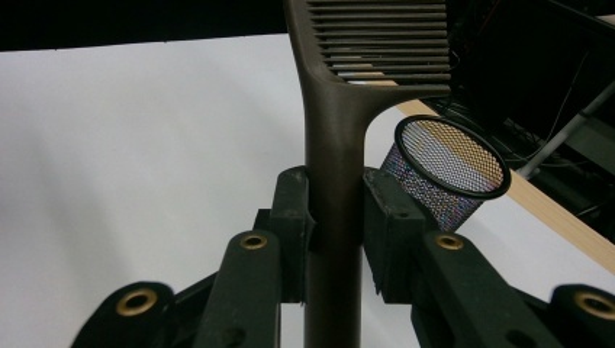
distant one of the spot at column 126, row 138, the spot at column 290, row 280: spot at column 126, row 138
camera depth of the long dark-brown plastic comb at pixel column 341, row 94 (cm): 8
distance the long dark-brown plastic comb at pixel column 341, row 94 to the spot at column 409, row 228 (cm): 4
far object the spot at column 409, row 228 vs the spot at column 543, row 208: spot at column 543, row 208
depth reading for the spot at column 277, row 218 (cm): 7
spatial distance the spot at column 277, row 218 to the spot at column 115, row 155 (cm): 28
